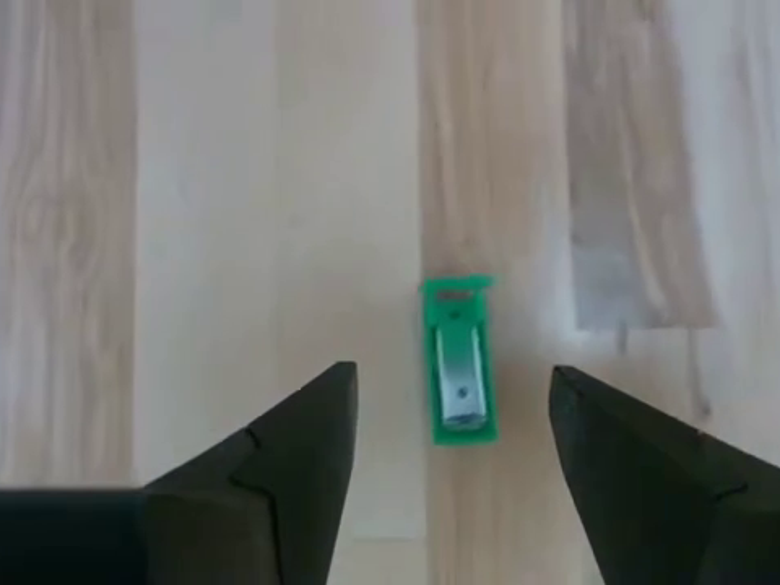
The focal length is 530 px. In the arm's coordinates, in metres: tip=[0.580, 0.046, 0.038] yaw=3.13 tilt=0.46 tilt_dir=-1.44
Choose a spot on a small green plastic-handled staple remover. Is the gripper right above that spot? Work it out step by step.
Small green plastic-handled staple remover: at (463, 415)
Going straight down, the gripper lands at: (453, 377)
Offset right in the image ≈ 0.003 m
Offset up in the image ≈ -0.009 m
Image right, in the arm's axes = (cos(yaw), sin(yaw)) = (cos(3.13), sin(3.13)) = (-1.000, 0.012)
Image up, in the arm's axes = (-sin(yaw), cos(yaw)) = (-0.012, -1.000)
Move = offset right × image right + offset up × image up = 0.003 × (-1.000, 0.012) + (-0.009) × (-0.012, -1.000) = (-0.003, 0.009) m
Goal = tip + move = (0.580, 0.046) + (-0.003, 0.009) = (0.577, 0.055) m
Length of the move = √((-0.003)² + 0.009²) = 0.009 m
Lined up (within 0.02 m)? 0.009 < 0.02, so yes
